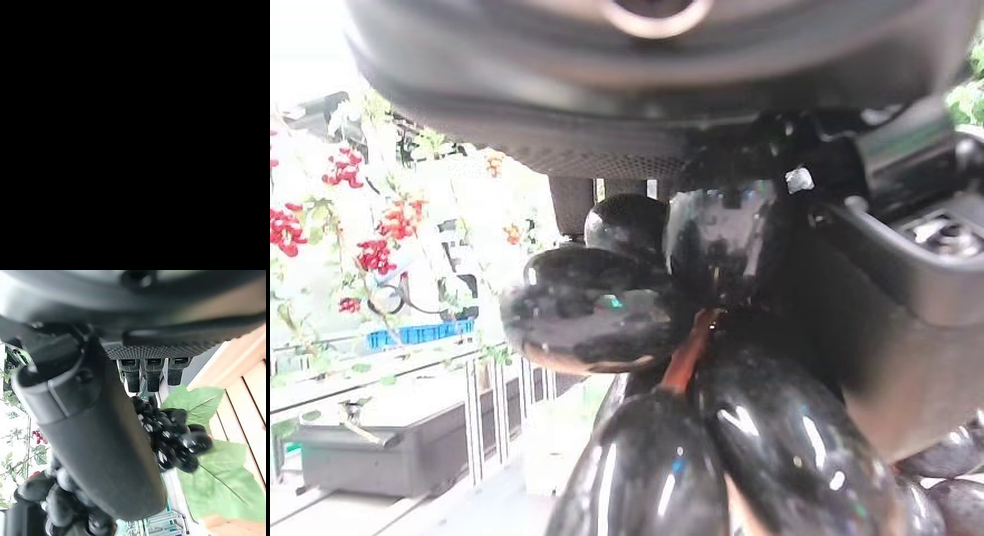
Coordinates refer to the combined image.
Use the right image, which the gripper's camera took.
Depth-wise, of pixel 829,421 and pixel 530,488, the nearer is pixel 829,421.
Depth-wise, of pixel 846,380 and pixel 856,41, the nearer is pixel 856,41.
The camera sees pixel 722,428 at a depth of 6 cm.
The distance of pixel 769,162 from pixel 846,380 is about 5 cm.
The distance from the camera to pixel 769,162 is 6 cm.
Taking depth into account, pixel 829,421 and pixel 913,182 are 4 cm apart.
